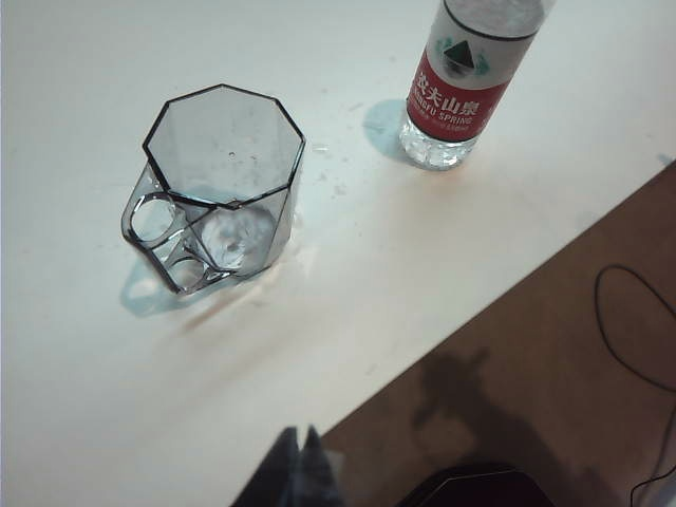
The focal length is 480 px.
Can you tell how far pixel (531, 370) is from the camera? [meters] roughly 1.136 meters
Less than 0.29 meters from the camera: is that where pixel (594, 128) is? no
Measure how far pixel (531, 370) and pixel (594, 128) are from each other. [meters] roughly 0.822 meters
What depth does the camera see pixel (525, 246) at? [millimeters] roughly 370 millimeters
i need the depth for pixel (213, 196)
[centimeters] roughly 32.8 centimeters
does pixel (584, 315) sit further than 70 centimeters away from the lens yes
